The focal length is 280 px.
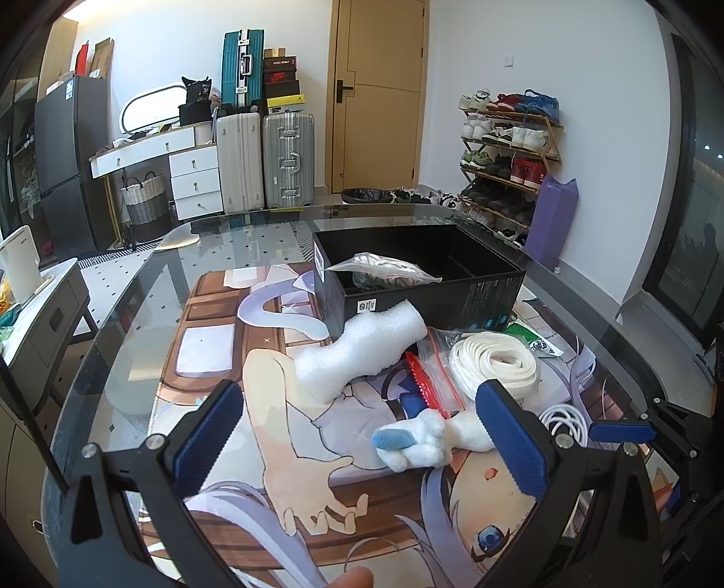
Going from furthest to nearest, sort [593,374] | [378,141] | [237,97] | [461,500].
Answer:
1. [378,141]
2. [237,97]
3. [593,374]
4. [461,500]

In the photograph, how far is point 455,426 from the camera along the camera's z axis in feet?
0.519

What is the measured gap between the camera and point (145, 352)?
21.3 centimetres

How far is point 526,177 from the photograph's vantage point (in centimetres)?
123.8

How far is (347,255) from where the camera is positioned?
0.949 feet

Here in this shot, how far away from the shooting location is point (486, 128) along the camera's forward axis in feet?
4.457

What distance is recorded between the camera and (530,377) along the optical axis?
173 millimetres

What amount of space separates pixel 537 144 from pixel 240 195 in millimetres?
1860

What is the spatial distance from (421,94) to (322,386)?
2.842 metres

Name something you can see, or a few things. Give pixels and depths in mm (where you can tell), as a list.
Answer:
- purple bag (552,222): 1155 mm
- teal suitcase (242,68)
- wooden door (378,95): 1979 mm
- dark fridge (70,154)
- woven basket (144,206): 1410 mm

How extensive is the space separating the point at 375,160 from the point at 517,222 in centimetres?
151.1

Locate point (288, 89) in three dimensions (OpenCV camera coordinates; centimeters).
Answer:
(-50.0, -145.0, 145.7)

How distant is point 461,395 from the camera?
0.161 m

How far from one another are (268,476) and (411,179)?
2849 mm

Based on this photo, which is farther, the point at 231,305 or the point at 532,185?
the point at 532,185

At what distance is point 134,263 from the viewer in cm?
128.6

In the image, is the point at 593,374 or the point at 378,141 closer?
the point at 593,374

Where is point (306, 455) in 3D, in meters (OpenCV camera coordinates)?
(-0.035, 0.101, 0.158)
